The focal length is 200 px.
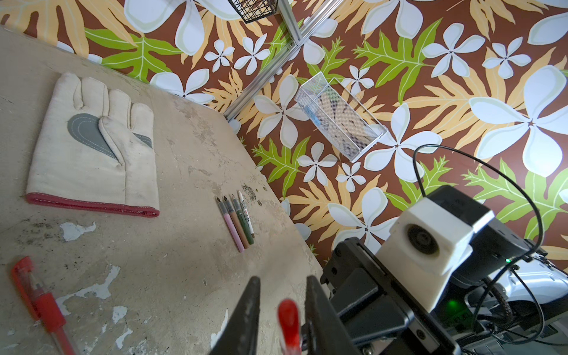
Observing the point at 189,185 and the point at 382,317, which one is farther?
the point at 189,185

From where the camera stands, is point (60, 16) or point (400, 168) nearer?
point (60, 16)

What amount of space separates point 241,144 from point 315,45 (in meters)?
0.43

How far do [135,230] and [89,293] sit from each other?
0.08 meters

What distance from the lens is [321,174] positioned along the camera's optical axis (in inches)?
28.63

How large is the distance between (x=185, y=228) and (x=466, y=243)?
347 mm

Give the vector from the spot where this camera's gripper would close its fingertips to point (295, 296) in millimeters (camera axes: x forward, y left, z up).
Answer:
(363, -29, -210)

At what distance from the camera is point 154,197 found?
0.30 metres

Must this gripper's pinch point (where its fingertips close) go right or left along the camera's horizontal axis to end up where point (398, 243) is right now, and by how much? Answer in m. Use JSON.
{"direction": "right", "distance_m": 0.078}

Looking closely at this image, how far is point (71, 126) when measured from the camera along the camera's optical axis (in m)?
0.27

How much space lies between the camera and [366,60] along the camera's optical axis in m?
0.66

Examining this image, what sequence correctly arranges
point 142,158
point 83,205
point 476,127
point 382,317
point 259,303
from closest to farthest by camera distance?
point 259,303
point 382,317
point 83,205
point 142,158
point 476,127

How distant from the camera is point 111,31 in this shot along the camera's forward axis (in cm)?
40.0

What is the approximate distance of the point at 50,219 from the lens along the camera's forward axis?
0.677 ft

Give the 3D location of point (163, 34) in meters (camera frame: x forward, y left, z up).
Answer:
(0.460, 0.276, 0.306)

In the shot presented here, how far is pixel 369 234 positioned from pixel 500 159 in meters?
0.40

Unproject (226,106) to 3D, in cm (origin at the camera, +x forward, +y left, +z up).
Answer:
(81.1, 23.1, 26.2)

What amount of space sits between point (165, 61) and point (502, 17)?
2.981 ft

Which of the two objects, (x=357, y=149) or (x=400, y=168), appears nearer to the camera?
(x=357, y=149)

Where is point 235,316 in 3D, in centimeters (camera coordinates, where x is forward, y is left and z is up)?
(6.9, 1.6, -4.5)

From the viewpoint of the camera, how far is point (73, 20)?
0.36 m

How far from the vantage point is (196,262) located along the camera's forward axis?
0.31 metres

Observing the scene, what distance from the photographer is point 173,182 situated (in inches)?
14.52

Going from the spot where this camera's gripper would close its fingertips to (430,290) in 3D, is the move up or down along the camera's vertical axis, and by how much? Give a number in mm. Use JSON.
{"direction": "down", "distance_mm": 24}

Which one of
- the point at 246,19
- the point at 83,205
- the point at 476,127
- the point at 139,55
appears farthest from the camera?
the point at 476,127

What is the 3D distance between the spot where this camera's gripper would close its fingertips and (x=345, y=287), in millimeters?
81

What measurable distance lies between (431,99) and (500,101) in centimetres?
16.0
